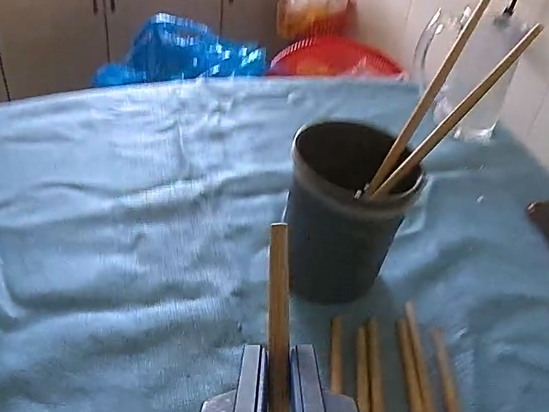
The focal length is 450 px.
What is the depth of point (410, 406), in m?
0.257
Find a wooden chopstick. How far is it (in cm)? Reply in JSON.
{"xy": [438, 136], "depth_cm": 24.7}
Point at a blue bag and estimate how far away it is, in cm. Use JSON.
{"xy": [171, 47], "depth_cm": 78.7}
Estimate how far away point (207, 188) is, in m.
0.380
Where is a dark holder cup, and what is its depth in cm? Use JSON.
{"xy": [341, 234], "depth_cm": 25.9}
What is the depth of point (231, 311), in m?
0.295
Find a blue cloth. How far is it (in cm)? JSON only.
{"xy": [70, 287], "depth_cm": 29.2}
